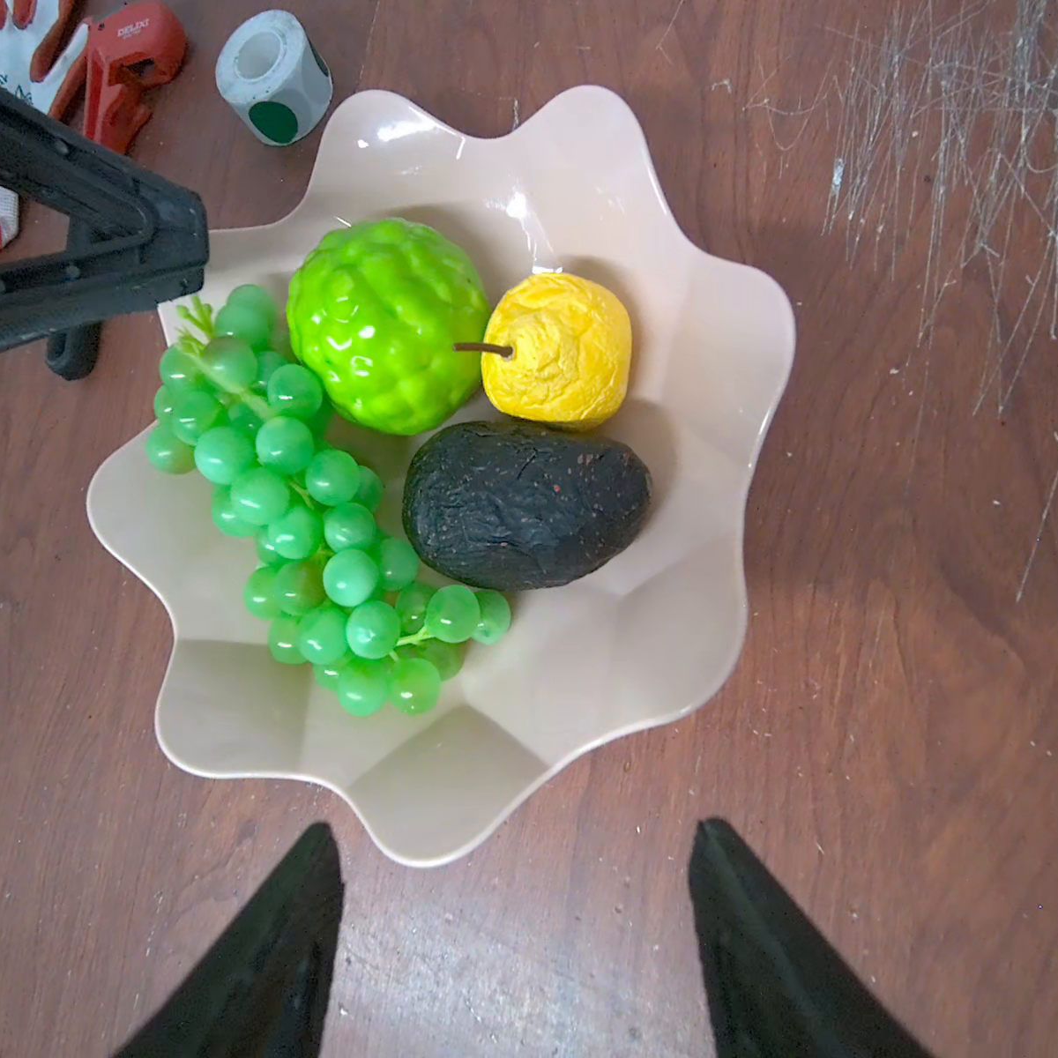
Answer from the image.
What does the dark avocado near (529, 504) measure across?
2.2 inches
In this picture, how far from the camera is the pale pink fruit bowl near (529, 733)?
7.5 inches
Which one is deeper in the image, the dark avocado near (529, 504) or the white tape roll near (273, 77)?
the white tape roll
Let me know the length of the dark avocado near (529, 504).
3.2 inches
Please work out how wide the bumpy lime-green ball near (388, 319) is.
2.5 inches
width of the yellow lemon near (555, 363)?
1.9 inches
